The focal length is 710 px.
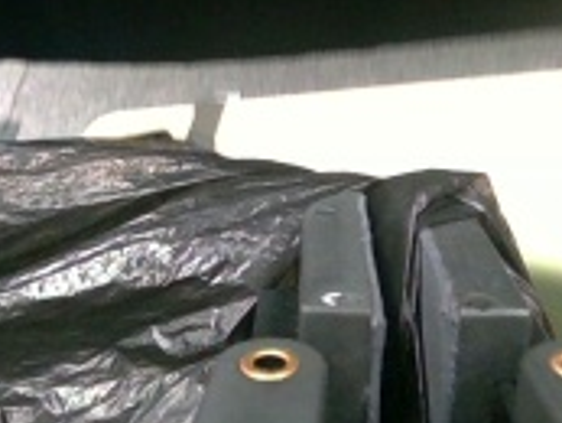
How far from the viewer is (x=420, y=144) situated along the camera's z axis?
1.493ft

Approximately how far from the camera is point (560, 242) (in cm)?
39.2

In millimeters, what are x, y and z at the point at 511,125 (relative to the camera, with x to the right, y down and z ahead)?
(152, -57, 456)

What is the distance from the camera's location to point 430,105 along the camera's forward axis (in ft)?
1.57

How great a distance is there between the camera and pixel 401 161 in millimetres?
447

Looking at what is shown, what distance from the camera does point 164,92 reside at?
1.35m

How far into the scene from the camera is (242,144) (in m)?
0.48

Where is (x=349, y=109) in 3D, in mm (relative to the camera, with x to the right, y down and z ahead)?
(48, -71, 488)

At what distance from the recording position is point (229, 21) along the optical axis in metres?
1.22

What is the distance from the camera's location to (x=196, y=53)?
128.2 centimetres

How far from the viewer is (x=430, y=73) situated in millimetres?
1181
